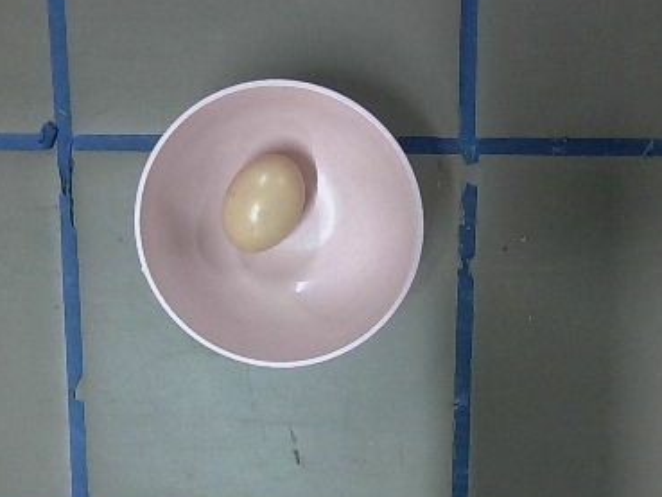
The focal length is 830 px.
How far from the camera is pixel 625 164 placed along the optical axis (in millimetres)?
477

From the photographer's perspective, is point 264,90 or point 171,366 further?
point 171,366

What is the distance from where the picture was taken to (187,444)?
1.711 feet

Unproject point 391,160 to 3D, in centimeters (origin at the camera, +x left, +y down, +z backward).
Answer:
(-3.1, -4.5, -42.4)

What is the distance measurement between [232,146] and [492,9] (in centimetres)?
16.6

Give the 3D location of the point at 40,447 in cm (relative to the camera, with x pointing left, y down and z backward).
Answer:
(18.3, 12.6, -52.9)

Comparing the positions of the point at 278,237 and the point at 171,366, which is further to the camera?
the point at 171,366

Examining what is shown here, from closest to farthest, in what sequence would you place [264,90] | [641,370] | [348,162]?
[264,90], [348,162], [641,370]

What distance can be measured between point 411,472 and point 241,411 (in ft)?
0.371

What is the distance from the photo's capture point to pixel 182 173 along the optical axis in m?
0.460

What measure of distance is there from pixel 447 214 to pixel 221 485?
22.2 cm

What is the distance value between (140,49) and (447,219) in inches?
8.00

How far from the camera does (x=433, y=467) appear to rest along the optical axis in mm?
511

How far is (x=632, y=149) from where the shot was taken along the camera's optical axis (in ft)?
1.559

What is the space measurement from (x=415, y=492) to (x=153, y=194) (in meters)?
0.243

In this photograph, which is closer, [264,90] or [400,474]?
[264,90]

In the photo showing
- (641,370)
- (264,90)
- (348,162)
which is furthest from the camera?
(641,370)

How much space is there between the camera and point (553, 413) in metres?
0.500

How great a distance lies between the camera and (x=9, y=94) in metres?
0.499

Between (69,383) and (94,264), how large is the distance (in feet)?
0.253

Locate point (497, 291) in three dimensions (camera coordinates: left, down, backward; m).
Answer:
(-0.100, 0.026, -0.493)

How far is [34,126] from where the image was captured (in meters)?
0.501

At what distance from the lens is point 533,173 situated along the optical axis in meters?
0.482
